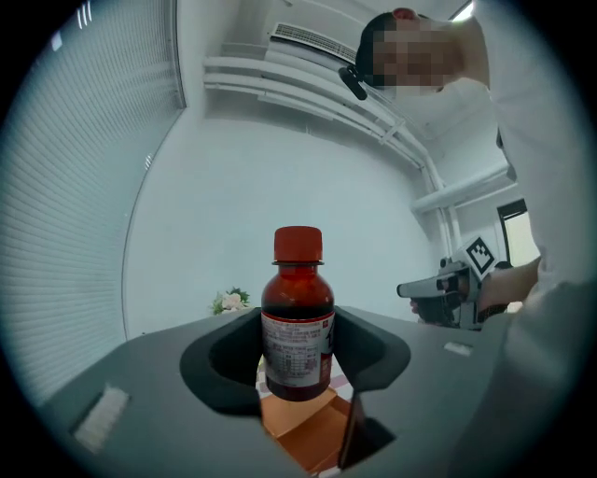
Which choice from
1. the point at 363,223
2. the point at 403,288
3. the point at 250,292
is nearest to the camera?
the point at 403,288

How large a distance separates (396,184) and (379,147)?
66.6cm

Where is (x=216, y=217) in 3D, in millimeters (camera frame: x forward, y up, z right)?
(837, 130, -532)

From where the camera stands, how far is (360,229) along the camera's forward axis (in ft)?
4.164

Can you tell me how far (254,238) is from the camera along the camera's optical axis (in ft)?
2.962

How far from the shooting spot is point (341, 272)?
110.0 cm

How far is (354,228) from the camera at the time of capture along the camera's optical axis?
1.244 meters

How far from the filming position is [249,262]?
85.7 cm

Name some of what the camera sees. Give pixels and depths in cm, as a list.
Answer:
- red cap (297, 244): 9.6 cm
- label (295, 346): 7.9 cm

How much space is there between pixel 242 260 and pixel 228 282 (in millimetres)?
165

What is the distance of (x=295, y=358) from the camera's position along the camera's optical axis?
7.8 cm

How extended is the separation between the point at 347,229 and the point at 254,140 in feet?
3.780

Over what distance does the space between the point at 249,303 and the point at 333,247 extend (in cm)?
74.3

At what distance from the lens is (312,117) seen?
1429 millimetres

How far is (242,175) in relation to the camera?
0.969 metres

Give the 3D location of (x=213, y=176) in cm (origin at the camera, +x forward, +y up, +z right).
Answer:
(88.1, 44.2, -61.9)

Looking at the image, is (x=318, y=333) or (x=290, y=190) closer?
(x=318, y=333)

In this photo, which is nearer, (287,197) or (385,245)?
(287,197)
